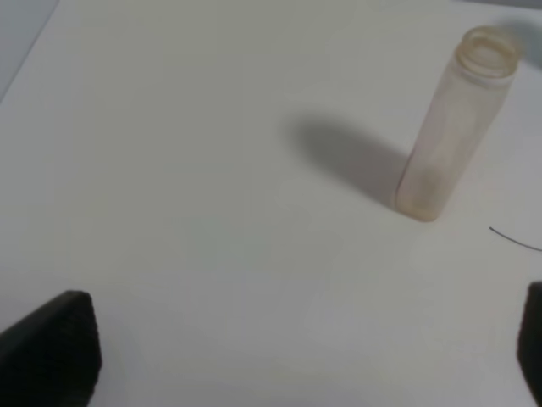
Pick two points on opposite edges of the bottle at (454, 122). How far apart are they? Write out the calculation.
True size ~ 3.9 cm
Edge pixels: (428, 111), (484, 135)
Size in the image = sqrt((484 - 428)**2 + (135 - 111)**2) = 61 px
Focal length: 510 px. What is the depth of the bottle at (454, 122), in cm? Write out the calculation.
Distance from the camera = focal length * true size / size in the image = 510 * 3.9 / 61 = 32.6 cm
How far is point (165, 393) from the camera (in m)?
0.34
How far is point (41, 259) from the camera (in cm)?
39.6
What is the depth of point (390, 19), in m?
0.54
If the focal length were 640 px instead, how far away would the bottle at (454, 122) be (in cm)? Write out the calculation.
Distance from the camera = focal length * true size / size in the image = 640 * 3.9 / 61 = 40.9 cm
